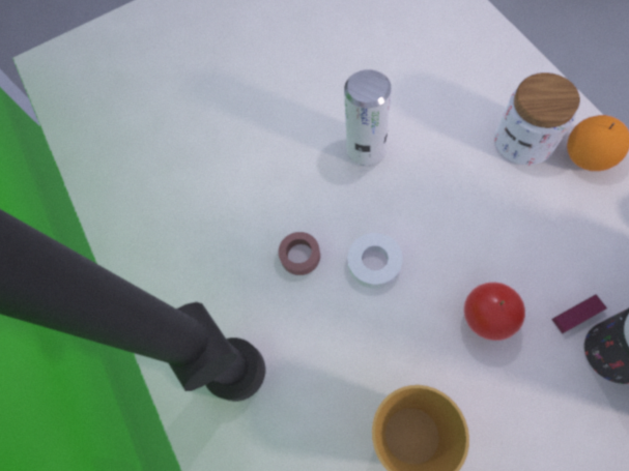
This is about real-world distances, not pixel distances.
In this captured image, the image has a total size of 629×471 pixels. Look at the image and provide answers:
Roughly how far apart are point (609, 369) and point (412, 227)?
26.2cm

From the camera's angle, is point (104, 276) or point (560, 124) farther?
point (560, 124)

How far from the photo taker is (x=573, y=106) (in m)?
0.57

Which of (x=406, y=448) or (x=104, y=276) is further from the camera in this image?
(x=406, y=448)

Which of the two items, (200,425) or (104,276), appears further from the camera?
(200,425)

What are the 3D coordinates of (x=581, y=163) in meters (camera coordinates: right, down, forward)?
(0.328, -0.089, 0.619)

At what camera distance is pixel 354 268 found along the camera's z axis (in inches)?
23.74

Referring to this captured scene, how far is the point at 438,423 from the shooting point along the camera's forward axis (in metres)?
0.53

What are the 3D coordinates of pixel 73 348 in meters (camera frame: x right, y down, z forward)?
(-0.283, 0.132, 0.586)

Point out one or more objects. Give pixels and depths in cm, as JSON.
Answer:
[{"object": "can", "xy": [367, 116], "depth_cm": 57.2}, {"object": "cup", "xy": [420, 436], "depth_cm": 54.0}, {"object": "jar", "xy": [537, 118], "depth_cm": 57.2}]

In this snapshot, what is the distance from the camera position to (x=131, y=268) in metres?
0.65

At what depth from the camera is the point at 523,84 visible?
0.59m

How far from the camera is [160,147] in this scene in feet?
2.36

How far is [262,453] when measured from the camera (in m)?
0.55

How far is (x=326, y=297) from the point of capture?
612 mm

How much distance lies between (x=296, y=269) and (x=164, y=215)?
0.20 metres

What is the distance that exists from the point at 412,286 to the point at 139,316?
38.3cm

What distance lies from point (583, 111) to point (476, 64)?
6.25 inches
